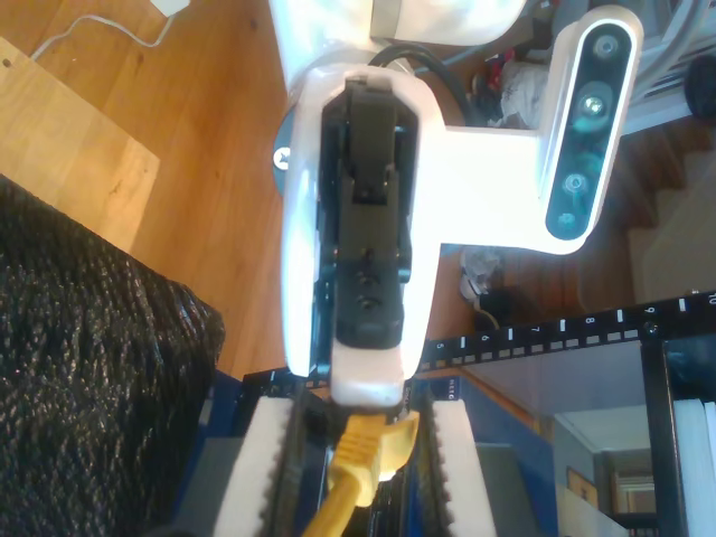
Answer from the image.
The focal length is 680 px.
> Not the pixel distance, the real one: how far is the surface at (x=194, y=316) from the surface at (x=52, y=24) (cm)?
About 135.8 centimetres.
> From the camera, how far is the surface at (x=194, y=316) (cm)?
Close to 63.1 centimetres.
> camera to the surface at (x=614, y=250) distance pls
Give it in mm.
I'd estimate 3833 millimetres.
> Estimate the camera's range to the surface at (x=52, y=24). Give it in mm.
Close to 1668 millimetres.
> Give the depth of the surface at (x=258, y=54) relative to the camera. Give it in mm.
I'd say 2323 millimetres.
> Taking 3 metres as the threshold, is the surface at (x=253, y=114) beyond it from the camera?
No
